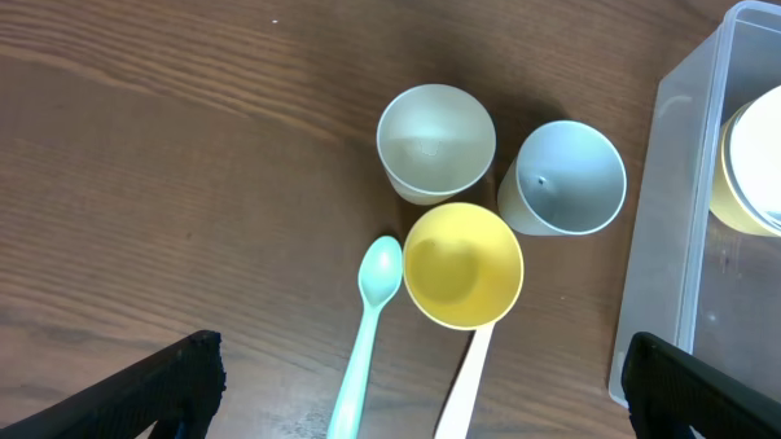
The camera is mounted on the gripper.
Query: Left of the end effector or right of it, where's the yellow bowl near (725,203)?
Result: Looks like right.
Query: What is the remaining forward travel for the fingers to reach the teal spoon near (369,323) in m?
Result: Something like 0.179 m.
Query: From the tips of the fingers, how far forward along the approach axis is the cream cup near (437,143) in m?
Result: 0.256 m more.
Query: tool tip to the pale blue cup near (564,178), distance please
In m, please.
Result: 0.279 m in a straight line.
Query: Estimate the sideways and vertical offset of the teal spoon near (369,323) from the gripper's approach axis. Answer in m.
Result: The alignment correction needed for the teal spoon near (369,323) in the gripper's own frame is 0.036 m to the left and 0.149 m down.
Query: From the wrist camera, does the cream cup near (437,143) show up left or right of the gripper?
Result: That's right.
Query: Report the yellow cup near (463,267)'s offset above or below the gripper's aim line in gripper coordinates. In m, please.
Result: In the end effector's frame, the vertical correction needed to align with the yellow cup near (463,267) is 0.120 m down.
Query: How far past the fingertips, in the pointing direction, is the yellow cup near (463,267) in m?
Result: About 0.210 m.
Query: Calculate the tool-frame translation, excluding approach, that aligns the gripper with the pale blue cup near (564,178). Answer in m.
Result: Shift 0.120 m to the right and 0.057 m down.
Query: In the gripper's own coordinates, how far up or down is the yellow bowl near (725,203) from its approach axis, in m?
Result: The TCP, moving up or down in the gripper's frame to center on the yellow bowl near (725,203), needs to go 0.070 m down.
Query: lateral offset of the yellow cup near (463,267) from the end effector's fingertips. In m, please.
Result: Approximately 0.037 m to the right.
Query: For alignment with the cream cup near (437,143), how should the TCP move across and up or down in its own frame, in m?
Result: The alignment correction needed for the cream cup near (437,143) in the tool frame is 0.017 m to the right and 0.031 m down.
